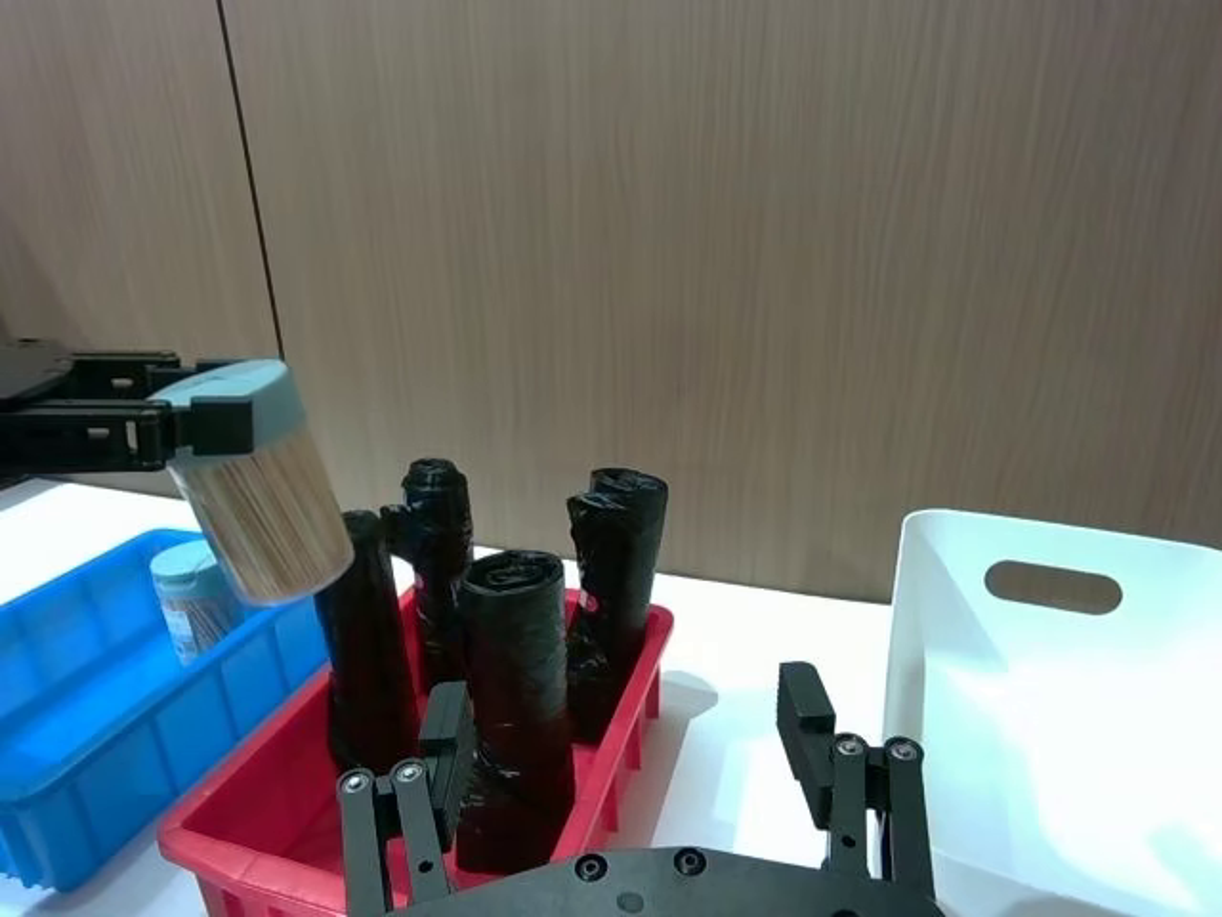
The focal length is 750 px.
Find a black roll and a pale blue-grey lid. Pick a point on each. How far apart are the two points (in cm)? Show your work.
Black roll: pixel (371, 705), depth ≈ 39.1 cm
Pale blue-grey lid: pixel (260, 381), depth ≈ 25.8 cm
Difference across the image ≈ 15.6 cm
Depth difference = 39.1 - 25.8 = 13.3 cm
Straight-line distance = √(difference across the image² + depth difference²) = √(15.6² + 13.3²) = 20.5 cm
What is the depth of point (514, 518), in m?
0.69
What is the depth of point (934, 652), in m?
0.53
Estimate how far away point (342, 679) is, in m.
0.39
